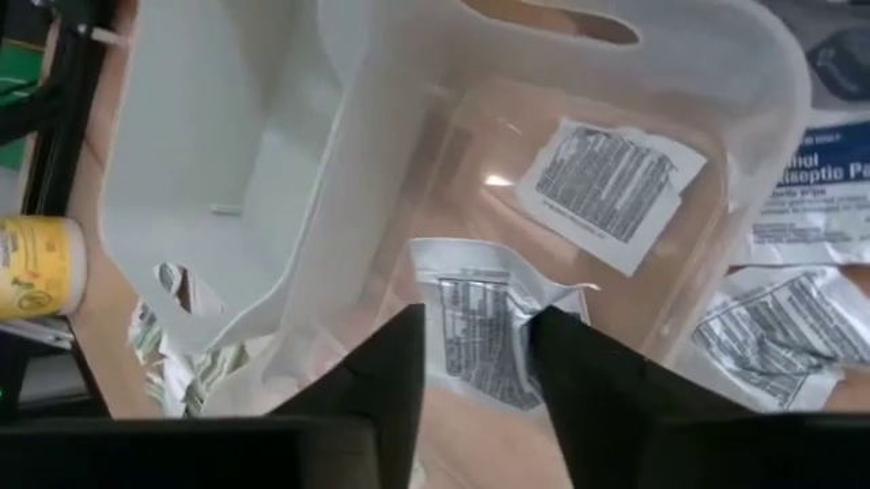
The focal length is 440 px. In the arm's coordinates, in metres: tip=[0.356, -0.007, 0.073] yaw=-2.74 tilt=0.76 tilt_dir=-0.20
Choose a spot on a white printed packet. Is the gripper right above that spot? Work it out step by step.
White printed packet: at (479, 333)
Spot straight below the gripper: (504, 317)
Offset right in the picture ≈ -0.008 m
Offset up in the picture ≈ -0.004 m
Picture right, in the arm's axes = (cos(yaw), sin(yaw)) = (cos(-2.74), sin(-2.74)) = (-0.920, -0.391)
Picture up, in the arm's axes = (-sin(yaw), cos(yaw)) = (0.391, -0.920)
Move = offset right · picture right + offset up · picture up = -0.008 · (-0.920, -0.391) + (-0.004) · (0.391, -0.920) = (0.006, 0.007) m
Target = tip + move = (0.356, -0.007) + (0.006, 0.007) = (0.362, 0.000) m
Length of the move = √(0.006² + 0.007²) = 0.009 m
Lined up (within 0.02 m)? 0.009 < 0.02, so yes
